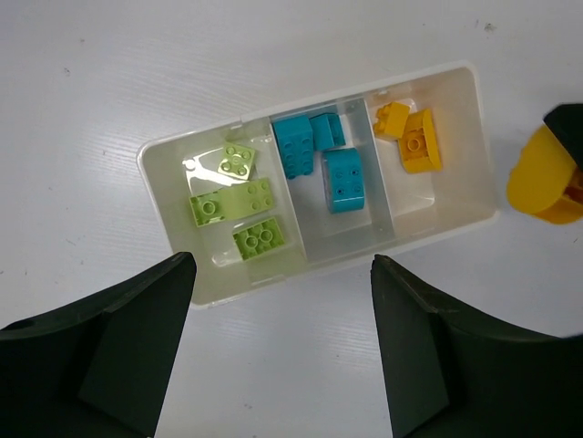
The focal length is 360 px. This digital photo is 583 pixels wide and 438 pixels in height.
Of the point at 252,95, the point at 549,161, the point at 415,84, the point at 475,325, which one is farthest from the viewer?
the point at 252,95

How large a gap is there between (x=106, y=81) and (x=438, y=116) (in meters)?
0.33

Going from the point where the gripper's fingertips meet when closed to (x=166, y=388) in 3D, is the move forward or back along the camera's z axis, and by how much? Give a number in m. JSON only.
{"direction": "back", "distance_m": 0.029}

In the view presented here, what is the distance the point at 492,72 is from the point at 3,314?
586 mm

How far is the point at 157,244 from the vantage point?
37.7 cm

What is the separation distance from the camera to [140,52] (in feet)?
1.15

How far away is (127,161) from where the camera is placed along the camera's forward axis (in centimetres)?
36.3

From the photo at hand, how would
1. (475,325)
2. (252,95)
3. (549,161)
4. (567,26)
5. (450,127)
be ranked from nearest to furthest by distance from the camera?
(475,325) < (549,161) < (450,127) < (252,95) < (567,26)

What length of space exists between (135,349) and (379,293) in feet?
0.28

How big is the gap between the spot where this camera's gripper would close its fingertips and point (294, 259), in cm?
19.7

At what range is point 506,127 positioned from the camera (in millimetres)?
399

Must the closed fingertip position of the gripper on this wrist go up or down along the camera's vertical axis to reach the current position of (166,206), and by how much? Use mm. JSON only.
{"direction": "up", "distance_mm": 30}

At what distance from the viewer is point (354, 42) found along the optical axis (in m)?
0.37

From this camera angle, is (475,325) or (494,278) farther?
(494,278)

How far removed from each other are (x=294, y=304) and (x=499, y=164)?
282 millimetres

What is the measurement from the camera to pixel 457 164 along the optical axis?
34.6cm

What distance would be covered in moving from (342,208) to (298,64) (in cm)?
15.6

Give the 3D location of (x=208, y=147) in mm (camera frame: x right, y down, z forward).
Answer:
(-83, -74, 354)

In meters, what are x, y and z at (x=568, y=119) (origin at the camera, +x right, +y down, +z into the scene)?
(0.159, -0.059, 0.203)

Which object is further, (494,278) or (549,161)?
(494,278)

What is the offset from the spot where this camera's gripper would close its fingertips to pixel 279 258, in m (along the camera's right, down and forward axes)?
(-0.006, 0.020, 0.215)

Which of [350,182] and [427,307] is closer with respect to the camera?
[427,307]

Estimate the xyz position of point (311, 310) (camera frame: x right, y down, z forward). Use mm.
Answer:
(22, 100, 406)

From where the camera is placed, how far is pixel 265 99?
36.9 centimetres

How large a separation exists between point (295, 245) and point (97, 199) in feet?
0.69

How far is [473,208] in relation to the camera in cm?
33.7

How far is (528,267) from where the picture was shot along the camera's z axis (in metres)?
0.43
